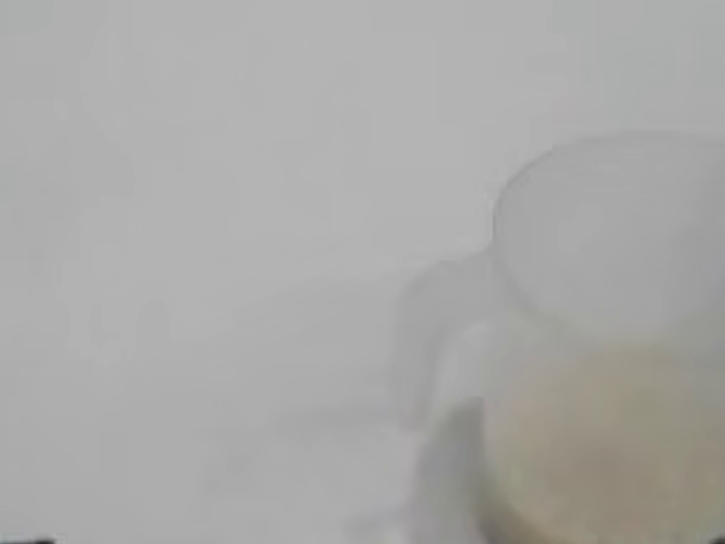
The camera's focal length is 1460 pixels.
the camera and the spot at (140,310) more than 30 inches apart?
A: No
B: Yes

A

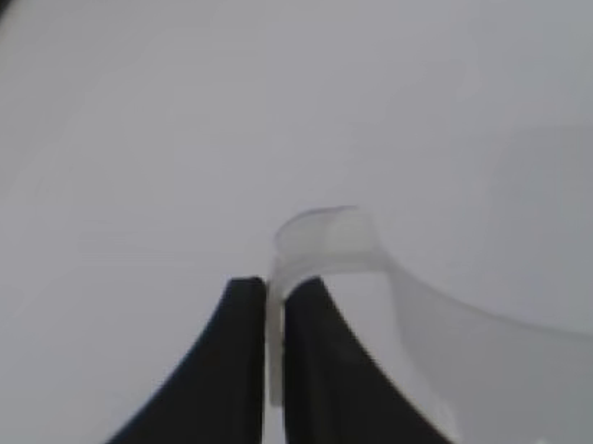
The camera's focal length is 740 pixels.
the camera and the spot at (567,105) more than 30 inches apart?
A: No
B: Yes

A

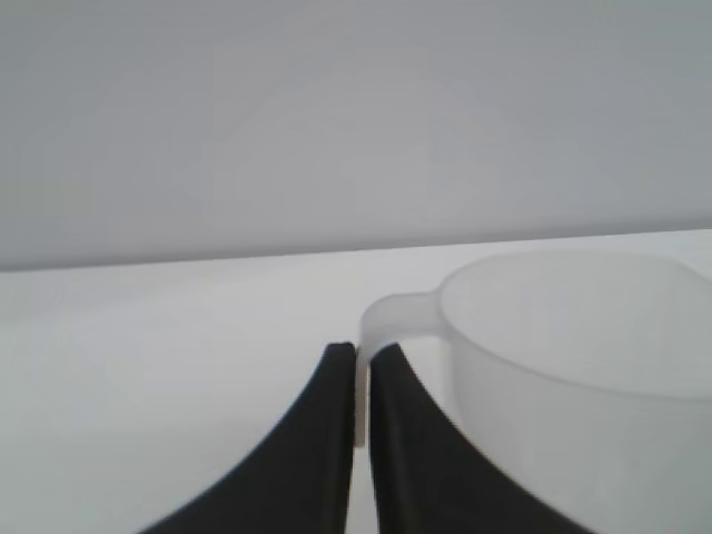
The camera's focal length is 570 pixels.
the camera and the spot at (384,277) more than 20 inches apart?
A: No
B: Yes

A

